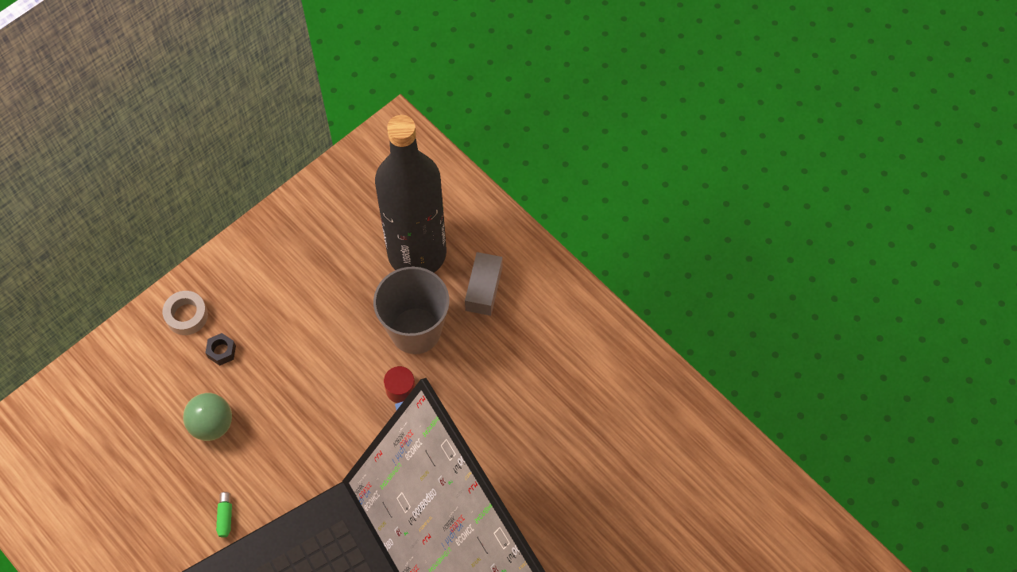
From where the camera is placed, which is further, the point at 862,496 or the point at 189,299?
the point at 862,496

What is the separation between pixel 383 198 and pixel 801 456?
109.0 centimetres

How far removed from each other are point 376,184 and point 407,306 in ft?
0.635

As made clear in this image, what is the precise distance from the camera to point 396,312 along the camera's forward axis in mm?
1668

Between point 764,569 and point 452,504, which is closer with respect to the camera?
point 452,504

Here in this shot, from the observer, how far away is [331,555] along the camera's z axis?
1540 mm

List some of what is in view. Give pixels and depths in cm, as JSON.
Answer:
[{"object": "block", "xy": [483, 284], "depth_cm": 166.6}, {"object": "bottle", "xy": [410, 201], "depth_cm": 152.8}]

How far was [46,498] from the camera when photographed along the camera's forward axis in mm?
1579

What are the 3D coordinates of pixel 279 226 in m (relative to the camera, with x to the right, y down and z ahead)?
(-0.296, -0.076, 1.733)

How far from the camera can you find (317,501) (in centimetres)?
156.7

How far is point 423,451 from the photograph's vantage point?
1.458m

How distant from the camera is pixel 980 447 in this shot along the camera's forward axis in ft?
7.639

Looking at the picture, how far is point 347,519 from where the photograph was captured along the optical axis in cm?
155.9

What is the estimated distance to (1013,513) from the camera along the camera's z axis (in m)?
2.279

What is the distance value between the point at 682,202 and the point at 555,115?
30.3 cm

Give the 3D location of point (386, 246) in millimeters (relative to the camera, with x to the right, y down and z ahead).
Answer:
(-152, -49, 1673)

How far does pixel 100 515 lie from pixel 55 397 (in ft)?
0.539

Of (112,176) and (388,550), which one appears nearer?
(388,550)
